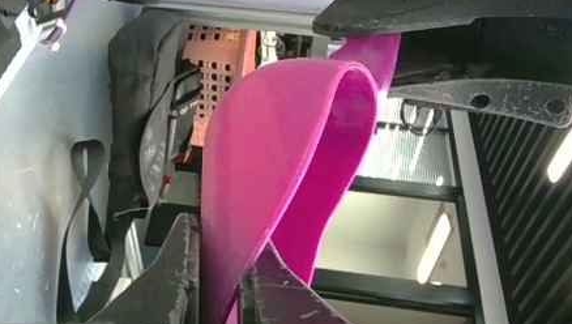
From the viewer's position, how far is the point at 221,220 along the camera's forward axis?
0.127 metres

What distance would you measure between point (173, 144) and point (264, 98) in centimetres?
80.5

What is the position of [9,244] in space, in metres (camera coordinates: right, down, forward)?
(-0.266, 0.080, 0.517)

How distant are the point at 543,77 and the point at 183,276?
228mm

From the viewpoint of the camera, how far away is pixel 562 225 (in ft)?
12.626

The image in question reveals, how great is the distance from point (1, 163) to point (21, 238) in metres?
0.091

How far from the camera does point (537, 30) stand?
0.269 metres

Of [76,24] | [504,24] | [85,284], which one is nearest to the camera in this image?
[504,24]

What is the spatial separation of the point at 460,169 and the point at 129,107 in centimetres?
493.0

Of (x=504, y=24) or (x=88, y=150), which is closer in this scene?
(x=504, y=24)

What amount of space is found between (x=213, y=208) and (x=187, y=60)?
811mm

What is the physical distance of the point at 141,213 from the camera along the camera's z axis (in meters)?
0.823

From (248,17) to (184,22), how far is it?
0.101m

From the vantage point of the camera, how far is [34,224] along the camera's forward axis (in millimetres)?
566

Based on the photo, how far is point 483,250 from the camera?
15.266 feet

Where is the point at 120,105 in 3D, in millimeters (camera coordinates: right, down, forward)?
(-225, -77, 742)

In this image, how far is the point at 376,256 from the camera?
216.93 inches

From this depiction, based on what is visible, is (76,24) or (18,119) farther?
(76,24)

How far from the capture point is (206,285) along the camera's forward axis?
0.118 m

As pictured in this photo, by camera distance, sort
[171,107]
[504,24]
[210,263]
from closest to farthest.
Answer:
[210,263] → [504,24] → [171,107]

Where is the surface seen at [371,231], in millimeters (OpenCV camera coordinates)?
(792, 666, 5530)

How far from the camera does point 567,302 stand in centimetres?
357.2

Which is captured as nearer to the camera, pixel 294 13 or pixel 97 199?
pixel 97 199
